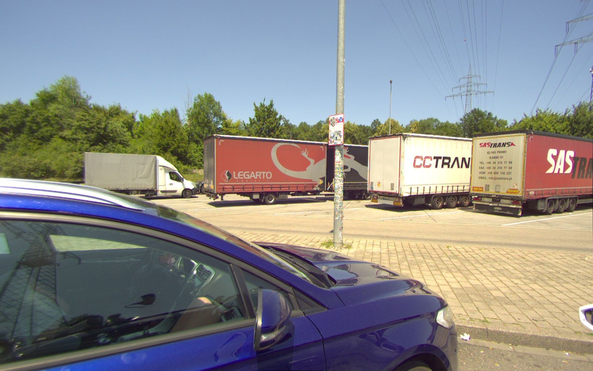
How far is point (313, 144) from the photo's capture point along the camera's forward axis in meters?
20.6

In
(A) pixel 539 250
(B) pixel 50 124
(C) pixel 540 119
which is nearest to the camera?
(A) pixel 539 250

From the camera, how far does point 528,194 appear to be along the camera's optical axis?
14.7m

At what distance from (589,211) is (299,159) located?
16.0 meters

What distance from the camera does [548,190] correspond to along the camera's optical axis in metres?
15.8

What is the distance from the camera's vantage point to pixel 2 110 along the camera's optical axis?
121 ft

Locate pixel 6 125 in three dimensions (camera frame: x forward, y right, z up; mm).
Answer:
(37002, -35524, 7233)

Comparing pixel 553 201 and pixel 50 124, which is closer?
pixel 553 201

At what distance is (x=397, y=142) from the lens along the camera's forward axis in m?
15.8

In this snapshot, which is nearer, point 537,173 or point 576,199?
point 537,173

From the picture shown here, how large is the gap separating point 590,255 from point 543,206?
9580mm

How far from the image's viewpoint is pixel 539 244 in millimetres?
7685

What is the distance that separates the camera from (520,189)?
14.4 meters

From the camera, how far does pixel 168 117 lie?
4272 cm

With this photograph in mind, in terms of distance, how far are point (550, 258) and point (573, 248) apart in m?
2.46

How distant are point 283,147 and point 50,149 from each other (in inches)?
1256

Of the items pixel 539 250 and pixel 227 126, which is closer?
pixel 539 250

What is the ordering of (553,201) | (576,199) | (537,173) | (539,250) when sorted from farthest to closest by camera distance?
1. (576,199)
2. (553,201)
3. (537,173)
4. (539,250)

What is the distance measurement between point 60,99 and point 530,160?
49438 mm

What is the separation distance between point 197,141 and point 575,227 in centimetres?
3889

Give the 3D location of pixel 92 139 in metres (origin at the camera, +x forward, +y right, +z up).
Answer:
(35.75, -24.31, 5.42)

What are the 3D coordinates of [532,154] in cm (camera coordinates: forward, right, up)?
(1430, 1101, 148)

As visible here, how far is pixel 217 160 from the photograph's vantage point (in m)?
17.4
